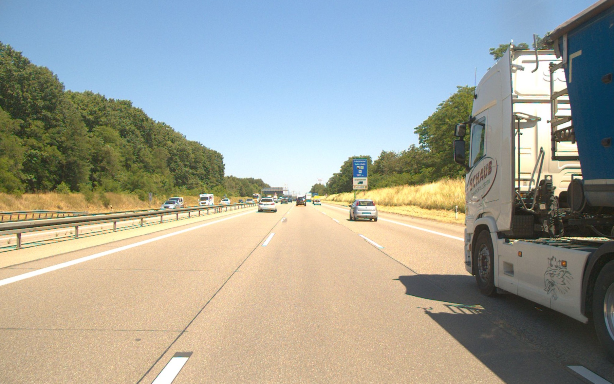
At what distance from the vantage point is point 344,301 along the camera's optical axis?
7908 millimetres

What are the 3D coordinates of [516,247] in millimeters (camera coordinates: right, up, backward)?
(2956, -747, -7435)

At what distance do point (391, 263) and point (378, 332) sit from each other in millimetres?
6781

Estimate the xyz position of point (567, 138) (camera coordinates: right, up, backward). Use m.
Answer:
(3.38, 0.66, -6.84)

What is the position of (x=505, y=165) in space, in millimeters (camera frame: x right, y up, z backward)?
(2970, 378, -7898)

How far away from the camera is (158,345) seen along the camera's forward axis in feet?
18.4

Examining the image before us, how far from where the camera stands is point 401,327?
638cm

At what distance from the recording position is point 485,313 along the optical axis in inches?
282

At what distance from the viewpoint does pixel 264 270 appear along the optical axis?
36.6ft

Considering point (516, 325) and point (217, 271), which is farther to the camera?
point (217, 271)

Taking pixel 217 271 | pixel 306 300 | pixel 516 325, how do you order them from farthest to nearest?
1. pixel 217 271
2. pixel 306 300
3. pixel 516 325

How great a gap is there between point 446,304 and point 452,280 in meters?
2.39

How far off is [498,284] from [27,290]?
24.7 feet

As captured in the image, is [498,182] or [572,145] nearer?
[572,145]

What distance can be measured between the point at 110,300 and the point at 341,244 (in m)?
10.8

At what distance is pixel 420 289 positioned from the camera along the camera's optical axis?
9.07m

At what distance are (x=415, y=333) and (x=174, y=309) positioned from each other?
3.28 m

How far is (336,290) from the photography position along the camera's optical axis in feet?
29.3

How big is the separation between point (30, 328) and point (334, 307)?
12.7ft

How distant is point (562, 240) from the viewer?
687 centimetres

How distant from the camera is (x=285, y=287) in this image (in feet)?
30.1

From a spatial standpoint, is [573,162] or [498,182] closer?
[573,162]

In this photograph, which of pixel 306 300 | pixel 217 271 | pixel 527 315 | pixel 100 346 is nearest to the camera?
pixel 100 346
